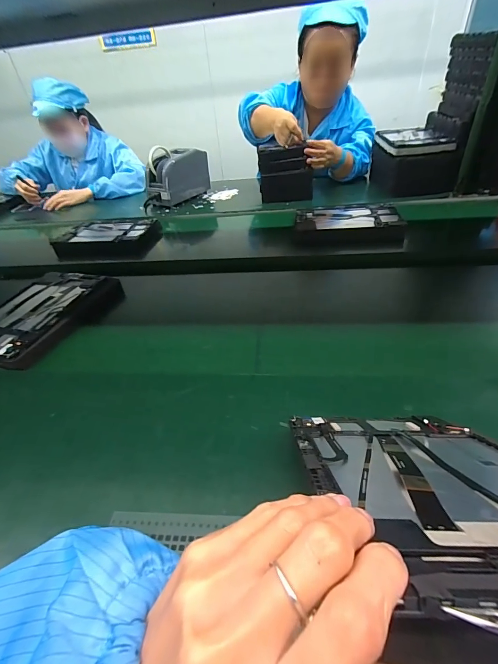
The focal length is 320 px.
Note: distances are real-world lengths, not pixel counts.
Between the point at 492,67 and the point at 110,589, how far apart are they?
1.092 metres

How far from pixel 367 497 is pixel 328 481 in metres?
0.022

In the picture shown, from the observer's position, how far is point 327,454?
226 millimetres

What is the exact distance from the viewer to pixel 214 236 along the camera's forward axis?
4.046 feet

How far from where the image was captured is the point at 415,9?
5.002 ft

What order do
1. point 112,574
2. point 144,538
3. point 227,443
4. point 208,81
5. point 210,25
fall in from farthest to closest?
point 208,81, point 210,25, point 227,443, point 144,538, point 112,574

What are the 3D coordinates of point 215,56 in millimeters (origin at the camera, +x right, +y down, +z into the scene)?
(-184, -1527, 1775)

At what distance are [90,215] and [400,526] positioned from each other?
1.408 metres

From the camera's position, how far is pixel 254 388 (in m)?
0.414

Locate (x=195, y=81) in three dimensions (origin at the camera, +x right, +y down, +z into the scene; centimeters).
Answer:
(-31.8, -147.3, 188.6)

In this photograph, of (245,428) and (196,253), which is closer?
(245,428)

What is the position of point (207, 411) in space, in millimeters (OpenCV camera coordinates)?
(-50, 96, 386)

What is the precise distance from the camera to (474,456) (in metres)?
0.224

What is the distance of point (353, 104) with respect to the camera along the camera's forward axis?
1.038 meters

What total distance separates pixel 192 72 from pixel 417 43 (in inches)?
47.04

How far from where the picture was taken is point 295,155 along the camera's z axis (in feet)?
3.005

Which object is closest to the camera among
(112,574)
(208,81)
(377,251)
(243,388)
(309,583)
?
(309,583)

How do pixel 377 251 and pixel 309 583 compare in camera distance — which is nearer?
pixel 309 583

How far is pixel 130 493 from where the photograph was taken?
0.326 meters

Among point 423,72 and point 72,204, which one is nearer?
point 72,204

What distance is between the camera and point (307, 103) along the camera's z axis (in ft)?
3.430

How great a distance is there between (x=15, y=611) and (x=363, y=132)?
1265mm

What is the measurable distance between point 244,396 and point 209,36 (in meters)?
2.112
